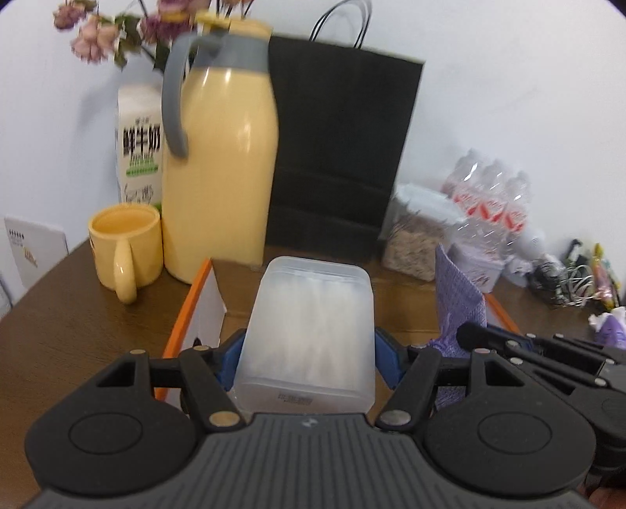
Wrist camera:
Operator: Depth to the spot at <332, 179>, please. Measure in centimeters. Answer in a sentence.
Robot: The spot at <332, 179> appears at a camera distance of 41.3 centimeters.
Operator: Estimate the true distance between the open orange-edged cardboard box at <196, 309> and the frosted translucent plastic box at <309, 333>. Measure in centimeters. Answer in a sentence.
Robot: The real-world distance between the open orange-edged cardboard box at <196, 309> and the frosted translucent plastic box at <309, 333> is approximately 13.0 centimeters.
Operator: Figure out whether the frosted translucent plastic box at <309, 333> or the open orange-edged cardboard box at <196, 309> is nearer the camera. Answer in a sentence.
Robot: Of the open orange-edged cardboard box at <196, 309> and the frosted translucent plastic box at <309, 333>, the one in front from the camera's view is the frosted translucent plastic box.
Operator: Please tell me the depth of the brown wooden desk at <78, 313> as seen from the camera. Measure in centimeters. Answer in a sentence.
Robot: The estimated depth of the brown wooden desk at <78, 313> from the camera is 24.9 centimeters.
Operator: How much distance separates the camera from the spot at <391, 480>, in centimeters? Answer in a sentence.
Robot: The range from the camera to the spot at <391, 480> is 4.0 centimeters.
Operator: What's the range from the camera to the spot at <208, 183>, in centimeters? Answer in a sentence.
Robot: The z-distance from the camera to the spot at <208, 183> is 28.0 centimeters.
